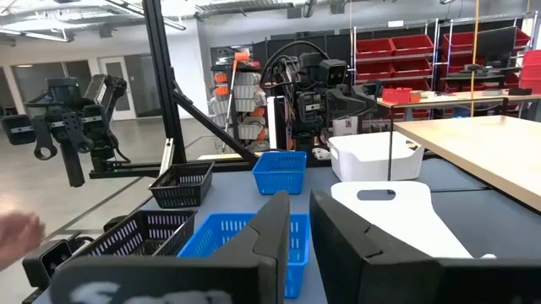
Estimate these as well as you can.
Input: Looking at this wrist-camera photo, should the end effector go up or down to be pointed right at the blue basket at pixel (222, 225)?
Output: Down, in its own frame.
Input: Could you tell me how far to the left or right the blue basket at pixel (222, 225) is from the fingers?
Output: My estimate is 8.7 cm left.
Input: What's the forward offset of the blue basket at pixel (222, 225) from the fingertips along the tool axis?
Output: Something like 25.6 cm.
